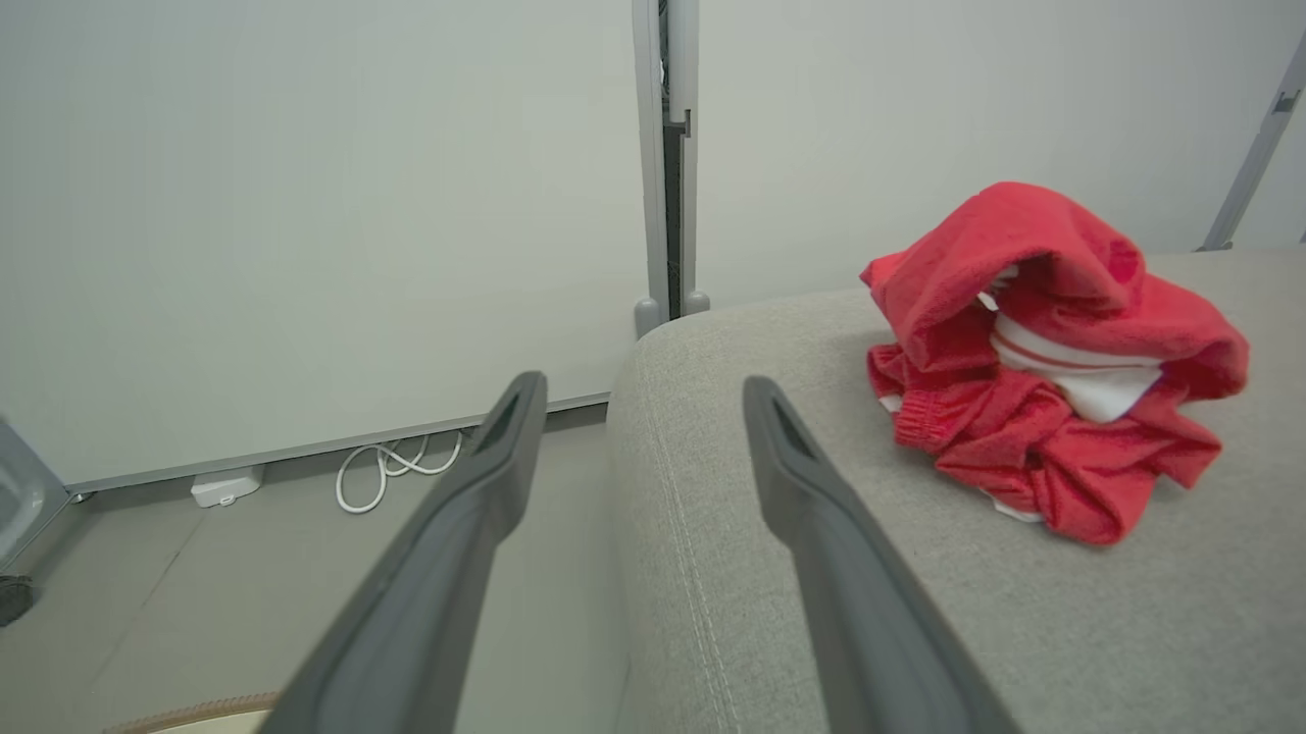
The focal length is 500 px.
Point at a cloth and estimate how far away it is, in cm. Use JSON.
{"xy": [1045, 383], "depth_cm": 22.7}
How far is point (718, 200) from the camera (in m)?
0.698
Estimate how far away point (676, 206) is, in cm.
70.5
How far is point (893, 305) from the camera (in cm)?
26.9
